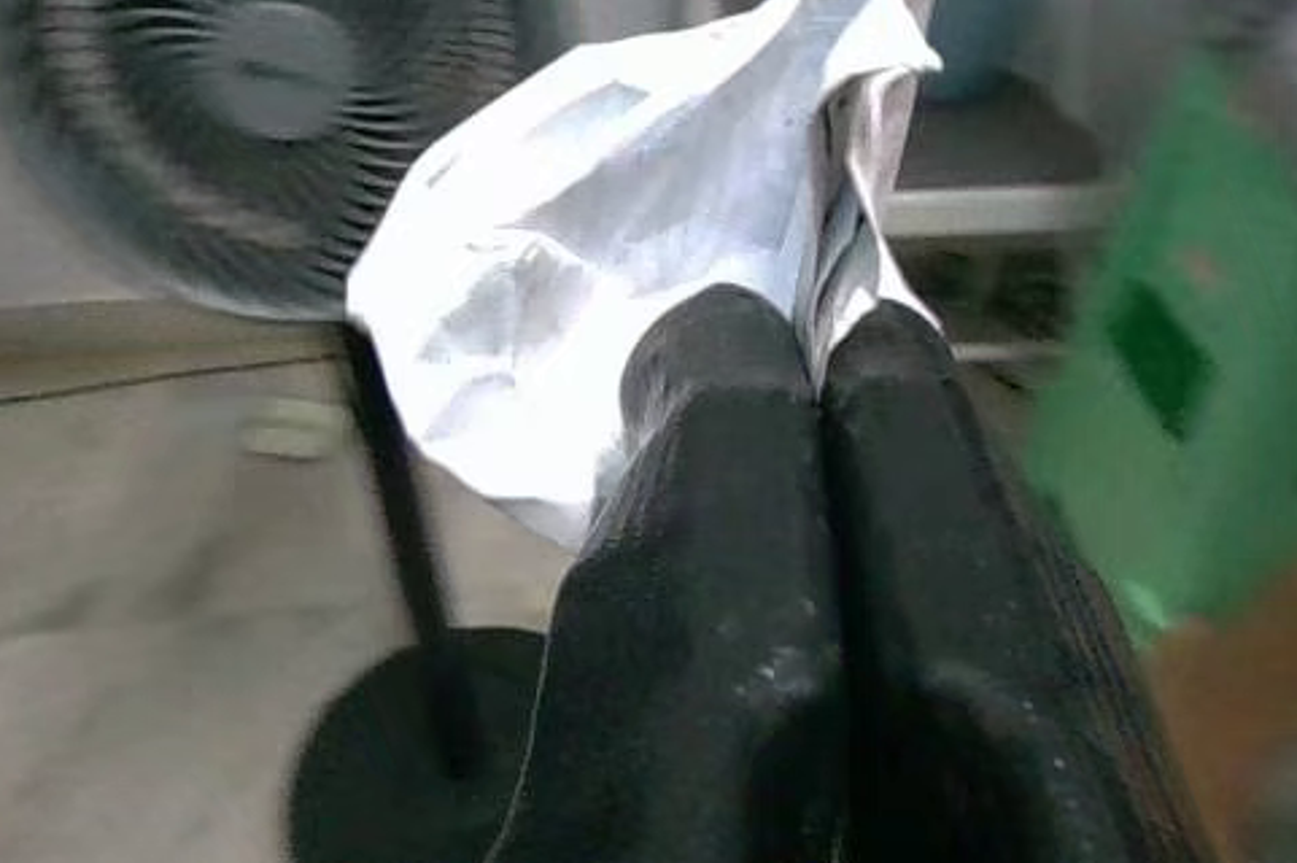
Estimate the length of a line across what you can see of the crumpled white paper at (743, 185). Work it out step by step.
Actual size ≈ 6.7 cm
Opposite edges: (400, 415), (936, 56)
Size in pixels = √((936 - 400)² + (415 - 56)²) = 645 px
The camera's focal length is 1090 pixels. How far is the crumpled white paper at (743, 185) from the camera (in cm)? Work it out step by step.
Distance = focal length × actual size / size in pixels = 1090 × 6.7 / 645 = 11.3 cm
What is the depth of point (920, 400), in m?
0.073
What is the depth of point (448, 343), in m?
0.114
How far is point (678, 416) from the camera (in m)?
0.072
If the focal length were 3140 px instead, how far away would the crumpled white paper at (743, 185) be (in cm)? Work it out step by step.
Distance = focal length × actual size / size in pixels = 3140 × 6.7 / 645 = 32.6 cm
